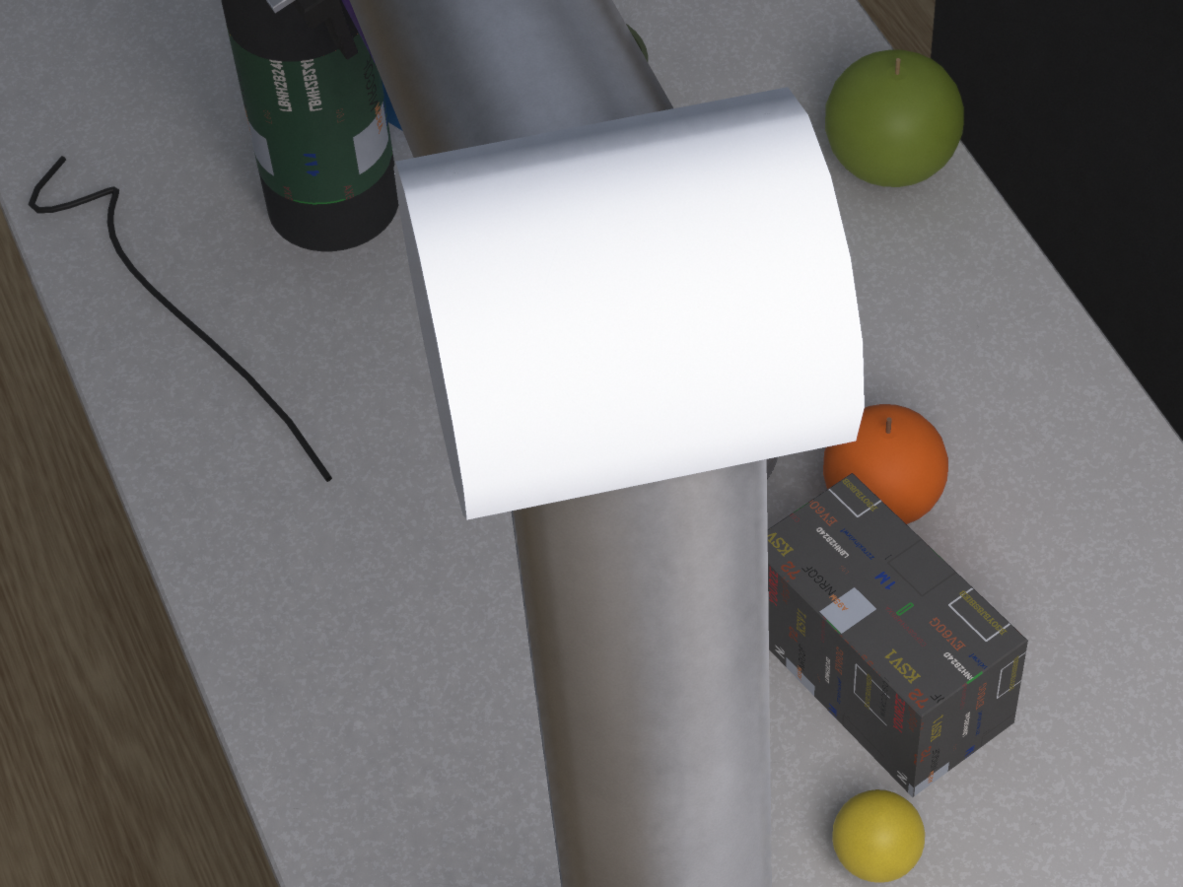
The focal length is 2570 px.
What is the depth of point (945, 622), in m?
1.195
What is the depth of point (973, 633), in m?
1.191
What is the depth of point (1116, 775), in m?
1.229
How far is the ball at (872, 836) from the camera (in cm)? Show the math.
True span ≈ 4.2 cm
Edges: (832, 836), (924, 836)
Span in the image = 924 - 832 = 92 px
Depth = focal length · true span / span in the image = 2570 · 4.2 / 92 = 117.3 cm
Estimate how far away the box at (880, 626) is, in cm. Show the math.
True span ≈ 14.6 cm
Edges: (779, 522), (990, 739)
Span in the image = √((990 - 779)² + (739 - 522)²) = 303 px
Depth = focal length · true span / span in the image = 2570 · 14.6 / 303 = 123.8 cm
